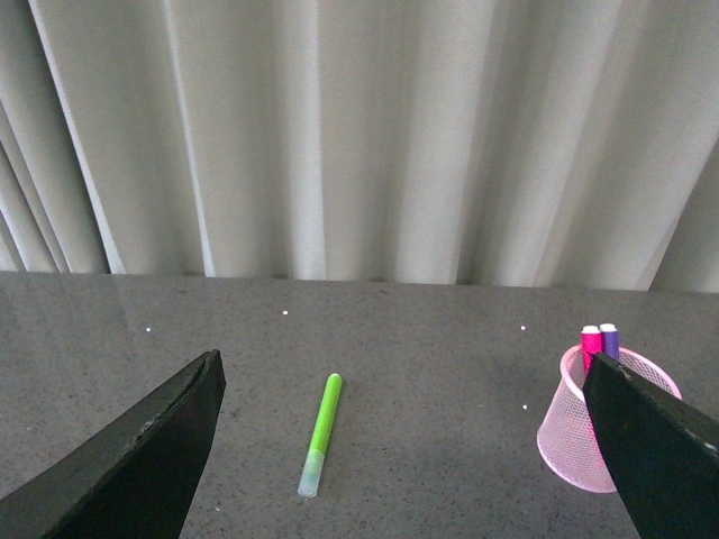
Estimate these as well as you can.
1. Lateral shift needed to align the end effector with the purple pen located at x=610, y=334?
7.7 in to the right, roughly.
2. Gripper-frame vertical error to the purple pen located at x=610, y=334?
Move the gripper 6.0 in down.
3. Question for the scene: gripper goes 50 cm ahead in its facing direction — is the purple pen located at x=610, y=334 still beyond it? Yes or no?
no
